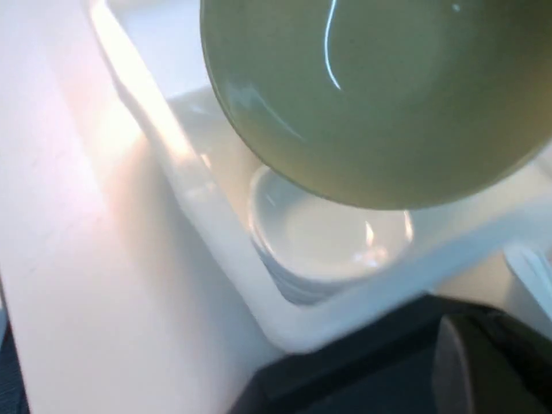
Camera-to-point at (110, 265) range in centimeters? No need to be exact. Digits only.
52
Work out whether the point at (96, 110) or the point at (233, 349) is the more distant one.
point at (96, 110)
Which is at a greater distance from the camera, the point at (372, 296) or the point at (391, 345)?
point at (391, 345)
